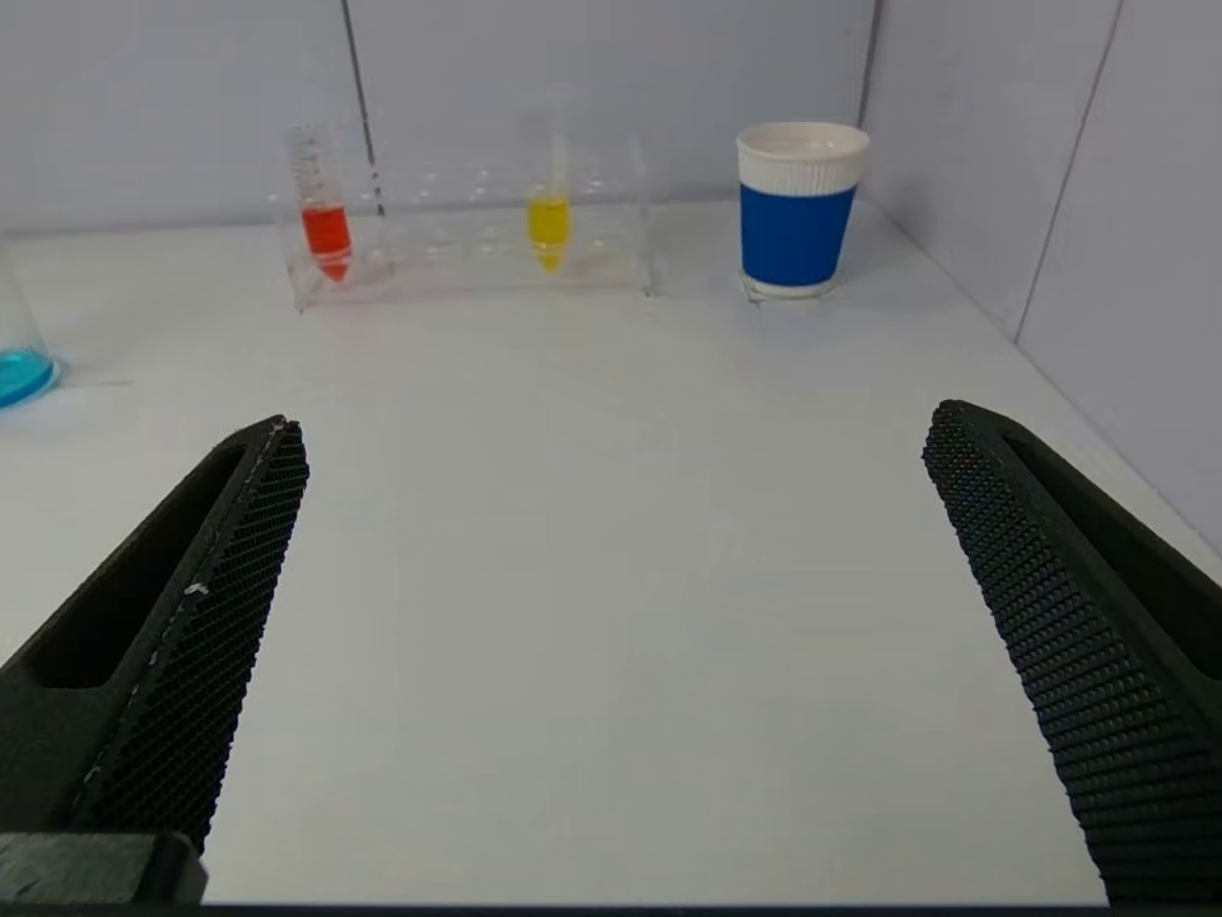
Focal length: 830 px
What gripper opening do I need for the blue-and-white cup?
(a) 0.13m (b) 0.06m (c) 0.51m (d) 0.25m
-> b
So how far away from us is the test tube at [311, 144] in this picture?
(a) 0.51m (b) 0.29m (c) 0.10m (d) 0.17m
-> a
Estimate the camera's range to the blue-and-white cup.
(a) 0.91m (b) 0.47m
-> b
Next: overall length of the blue-and-white cup.
(a) 0.21m (b) 0.11m
-> b
